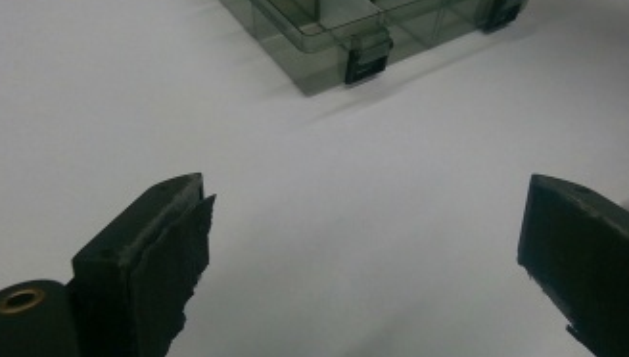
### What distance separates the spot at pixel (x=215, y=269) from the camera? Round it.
I'd say 18 cm.

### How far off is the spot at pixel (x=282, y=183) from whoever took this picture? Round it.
It's about 21 cm away.

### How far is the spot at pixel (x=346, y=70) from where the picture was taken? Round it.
I'd say 24 cm.

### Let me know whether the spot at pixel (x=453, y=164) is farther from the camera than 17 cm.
yes

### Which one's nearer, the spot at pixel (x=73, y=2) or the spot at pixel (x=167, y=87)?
The spot at pixel (x=167, y=87) is nearer the lens.

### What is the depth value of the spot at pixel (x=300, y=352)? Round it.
Looks like 16 cm.

